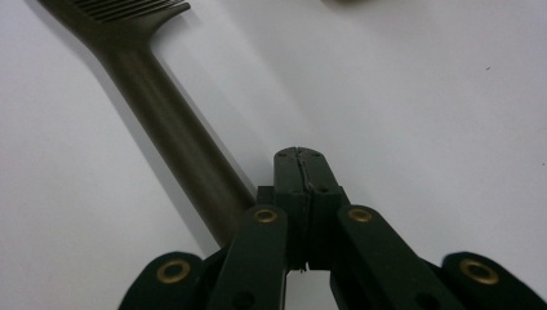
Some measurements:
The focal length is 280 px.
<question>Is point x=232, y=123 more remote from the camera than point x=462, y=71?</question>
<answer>No</answer>
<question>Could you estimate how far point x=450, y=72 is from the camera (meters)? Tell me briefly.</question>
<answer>The depth of point x=450, y=72 is 0.150 m.</answer>
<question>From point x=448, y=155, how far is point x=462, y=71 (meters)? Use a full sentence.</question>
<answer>A straight line from point x=448, y=155 to point x=462, y=71 would be 0.052 m long.</answer>
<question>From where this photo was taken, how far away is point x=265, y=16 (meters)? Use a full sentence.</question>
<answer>Relative to the camera, point x=265, y=16 sits at a depth of 0.138 m.</answer>
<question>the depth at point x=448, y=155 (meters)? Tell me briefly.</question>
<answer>The range from the camera to point x=448, y=155 is 0.135 m.</answer>
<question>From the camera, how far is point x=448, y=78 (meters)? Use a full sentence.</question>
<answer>As far as I can tell, point x=448, y=78 is 0.149 m from the camera.</answer>
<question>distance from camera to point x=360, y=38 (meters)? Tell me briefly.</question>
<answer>The depth of point x=360, y=38 is 0.145 m.</answer>
